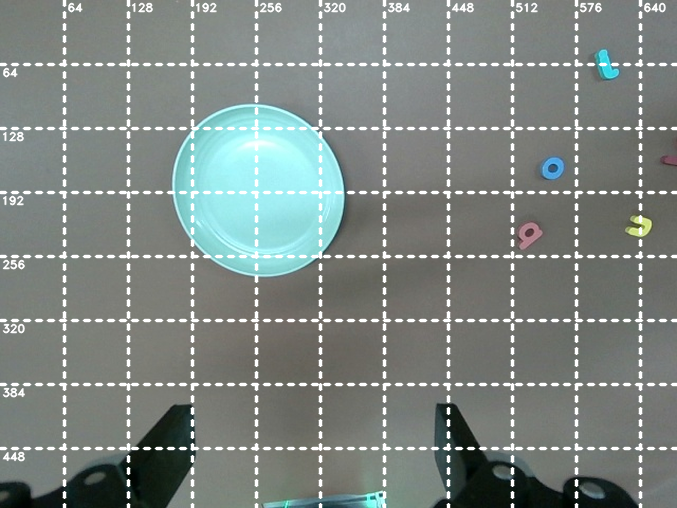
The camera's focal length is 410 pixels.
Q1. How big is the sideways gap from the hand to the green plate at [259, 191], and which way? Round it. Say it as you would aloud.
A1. Left nine centimetres

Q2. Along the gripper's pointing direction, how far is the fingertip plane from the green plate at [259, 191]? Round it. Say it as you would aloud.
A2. Thirty-three centimetres

